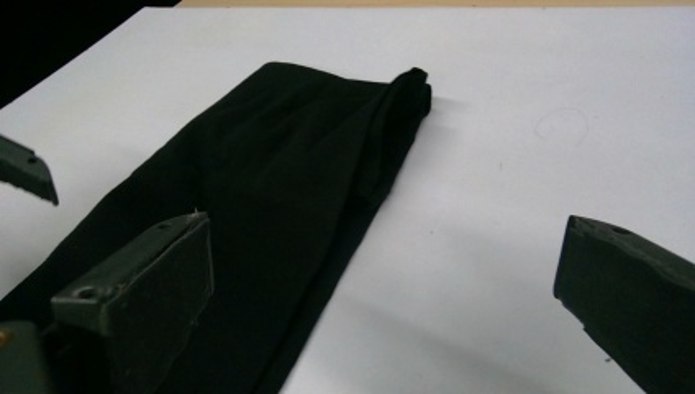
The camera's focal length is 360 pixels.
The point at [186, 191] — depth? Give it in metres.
0.262 metres.

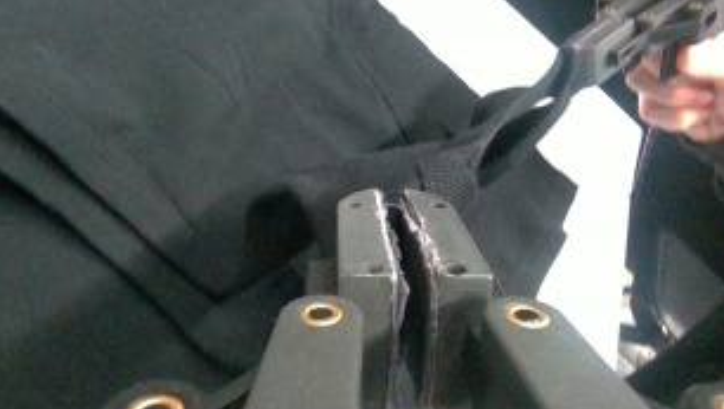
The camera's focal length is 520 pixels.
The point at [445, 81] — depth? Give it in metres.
0.360 metres.

